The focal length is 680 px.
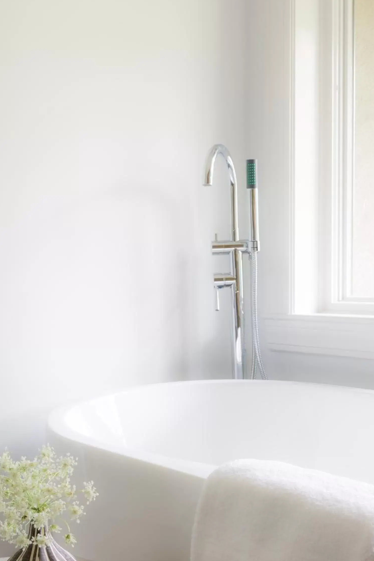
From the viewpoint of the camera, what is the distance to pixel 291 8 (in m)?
2.24

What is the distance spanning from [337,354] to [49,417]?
37.8 inches

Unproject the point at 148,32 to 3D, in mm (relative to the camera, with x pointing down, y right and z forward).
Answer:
(-743, -115, 2063)

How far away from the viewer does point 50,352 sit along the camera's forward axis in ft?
5.88

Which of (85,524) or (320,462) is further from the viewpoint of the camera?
(320,462)

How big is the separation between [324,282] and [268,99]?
2.11 feet

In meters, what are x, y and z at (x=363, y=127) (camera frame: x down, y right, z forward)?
(-0.51, 0.59, 2.29)

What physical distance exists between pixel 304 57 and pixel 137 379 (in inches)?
46.7

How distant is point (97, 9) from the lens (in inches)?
75.4

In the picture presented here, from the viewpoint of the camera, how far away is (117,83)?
197cm

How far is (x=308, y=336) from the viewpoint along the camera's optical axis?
2.15m

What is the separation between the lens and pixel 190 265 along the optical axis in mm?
2196

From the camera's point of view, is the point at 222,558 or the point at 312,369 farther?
the point at 312,369

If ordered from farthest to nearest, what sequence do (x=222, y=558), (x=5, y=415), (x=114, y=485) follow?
(x=5, y=415)
(x=114, y=485)
(x=222, y=558)

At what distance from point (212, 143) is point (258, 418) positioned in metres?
0.92

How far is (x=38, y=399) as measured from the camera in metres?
1.76

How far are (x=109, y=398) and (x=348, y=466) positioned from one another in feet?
2.11

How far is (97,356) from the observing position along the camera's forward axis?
1919mm

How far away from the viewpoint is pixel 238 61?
235 centimetres

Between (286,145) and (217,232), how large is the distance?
1.18ft

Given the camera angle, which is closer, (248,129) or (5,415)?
(5,415)

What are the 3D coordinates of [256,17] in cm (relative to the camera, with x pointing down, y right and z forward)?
(-89, 23, 234)

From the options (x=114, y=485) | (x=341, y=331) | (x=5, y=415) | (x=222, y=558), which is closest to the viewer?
(x=222, y=558)
